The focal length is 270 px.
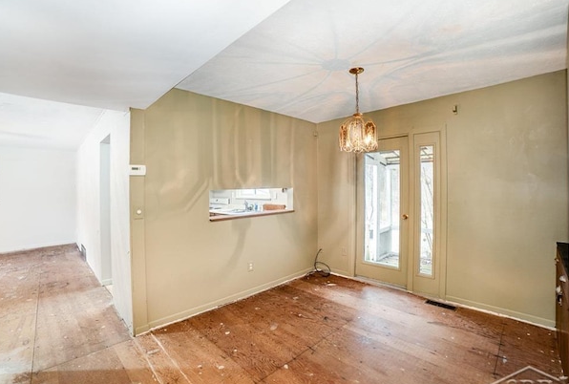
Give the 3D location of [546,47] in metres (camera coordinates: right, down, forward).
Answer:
(2.15, -1.19, 2.23)

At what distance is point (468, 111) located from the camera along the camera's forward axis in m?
3.17

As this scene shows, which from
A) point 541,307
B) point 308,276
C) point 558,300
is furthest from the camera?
point 308,276

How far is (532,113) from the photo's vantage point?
2792 mm

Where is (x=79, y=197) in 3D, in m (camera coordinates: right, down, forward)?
(-4.63, 0.13, 6.10)

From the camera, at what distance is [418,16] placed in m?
1.81

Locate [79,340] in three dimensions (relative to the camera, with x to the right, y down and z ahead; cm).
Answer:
(-197, 143, 256)

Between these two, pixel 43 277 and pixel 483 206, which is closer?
pixel 483 206

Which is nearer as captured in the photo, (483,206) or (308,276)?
(483,206)

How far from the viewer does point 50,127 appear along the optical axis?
14.1 feet

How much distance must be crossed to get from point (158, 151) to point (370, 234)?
3.15m

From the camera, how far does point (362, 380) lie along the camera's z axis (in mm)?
1971

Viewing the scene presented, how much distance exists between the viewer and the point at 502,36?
2071mm

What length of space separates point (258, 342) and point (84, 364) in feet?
4.72

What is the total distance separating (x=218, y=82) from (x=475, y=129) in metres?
2.95

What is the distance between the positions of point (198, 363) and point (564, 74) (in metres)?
4.29

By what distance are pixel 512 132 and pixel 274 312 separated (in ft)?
10.8

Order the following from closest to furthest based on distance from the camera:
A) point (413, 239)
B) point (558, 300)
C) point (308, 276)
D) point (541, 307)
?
point (558, 300)
point (541, 307)
point (413, 239)
point (308, 276)

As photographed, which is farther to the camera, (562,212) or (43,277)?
(43,277)

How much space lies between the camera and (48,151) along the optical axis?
666 cm

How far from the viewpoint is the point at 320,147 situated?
15.2 ft

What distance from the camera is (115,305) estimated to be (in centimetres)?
325

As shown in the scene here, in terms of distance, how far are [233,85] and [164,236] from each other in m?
1.77
